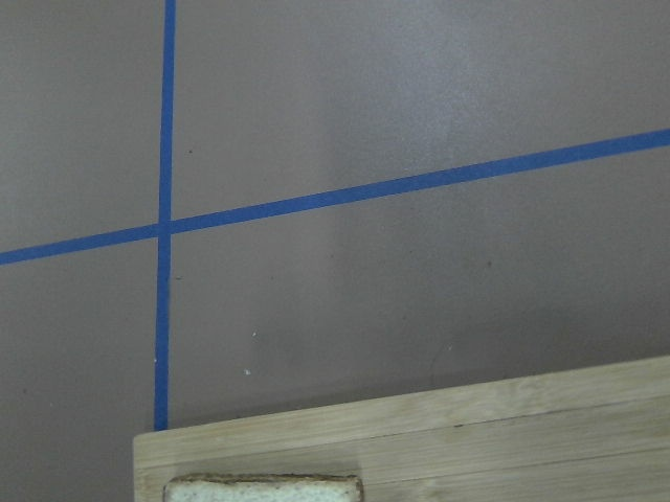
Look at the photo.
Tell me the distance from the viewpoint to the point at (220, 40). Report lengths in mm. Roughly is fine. 382 mm
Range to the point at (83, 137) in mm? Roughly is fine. 391 mm
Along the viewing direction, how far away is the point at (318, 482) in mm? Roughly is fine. 251 mm
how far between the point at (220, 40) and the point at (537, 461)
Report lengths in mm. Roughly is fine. 361 mm
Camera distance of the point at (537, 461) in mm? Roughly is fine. 239 mm
